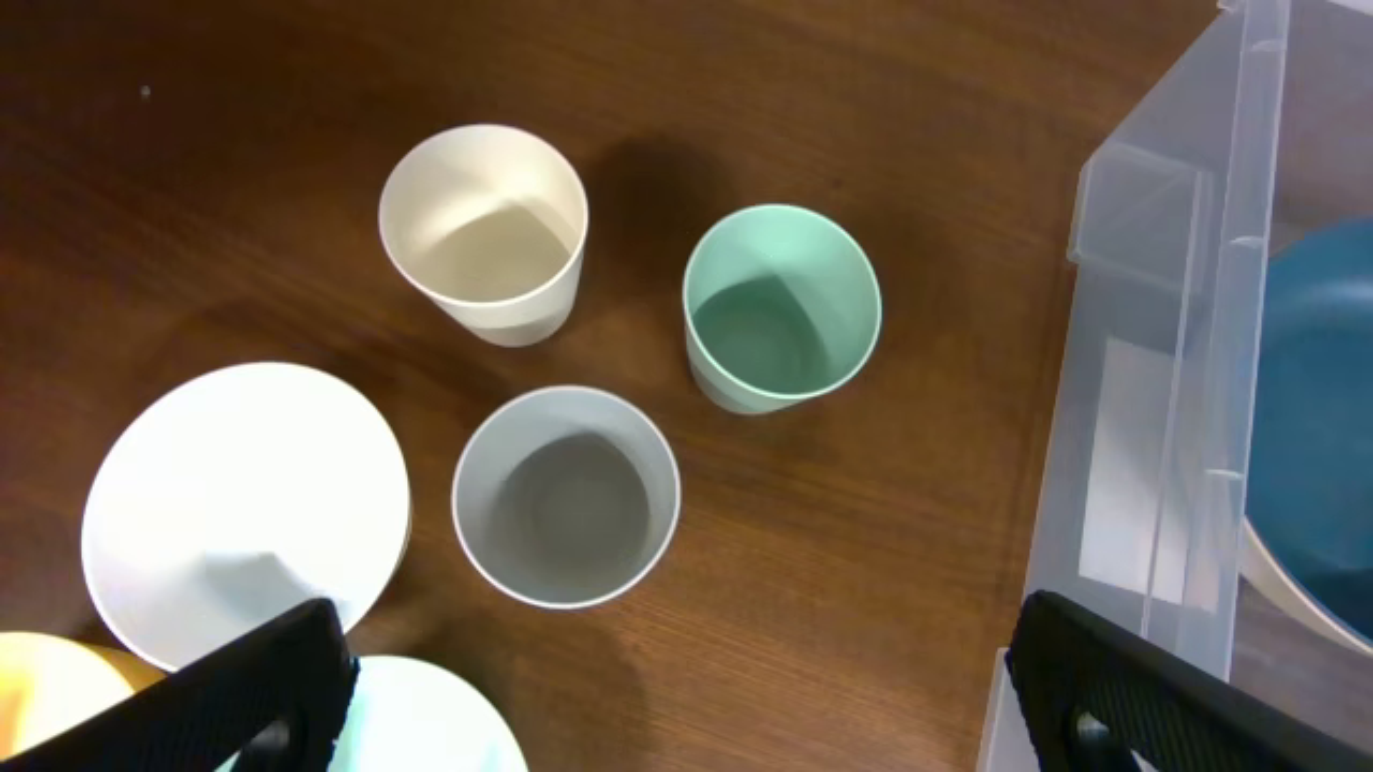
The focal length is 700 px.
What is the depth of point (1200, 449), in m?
0.22
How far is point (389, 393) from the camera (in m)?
0.33
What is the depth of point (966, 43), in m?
0.41
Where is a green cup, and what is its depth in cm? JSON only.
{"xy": [779, 288], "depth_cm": 33.1}
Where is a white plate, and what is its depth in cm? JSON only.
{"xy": [245, 522], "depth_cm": 30.8}
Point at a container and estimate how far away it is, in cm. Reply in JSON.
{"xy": [1232, 168], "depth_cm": 23.8}
